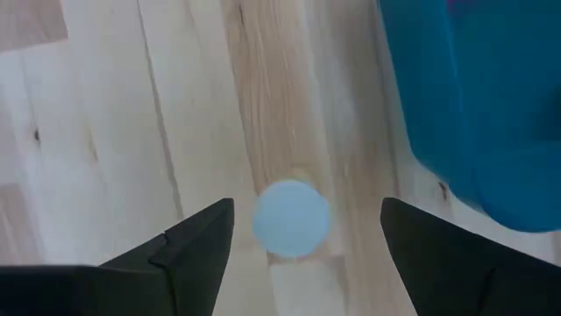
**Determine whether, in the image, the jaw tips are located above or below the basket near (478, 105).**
Below.

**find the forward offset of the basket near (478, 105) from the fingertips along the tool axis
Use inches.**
2.0 in.

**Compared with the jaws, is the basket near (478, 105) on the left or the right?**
Right.

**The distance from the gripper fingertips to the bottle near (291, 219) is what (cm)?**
1.5 cm.

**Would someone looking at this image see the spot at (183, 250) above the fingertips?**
No.

